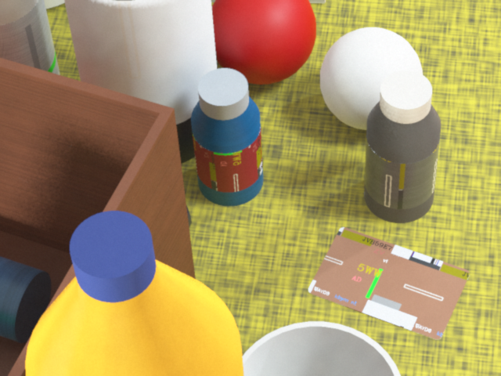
How far back from the lens is the ball at (362, 71)? Tell me briefly.
Depth: 35.5in.
Estimate how far from the lens the bottle at (401, 149) is. Tell me briefly.
It's roughly 33.4in from the lens.
Depth to the card at (390, 283), please. Tell me briefly.
Its depth is about 34.5in.
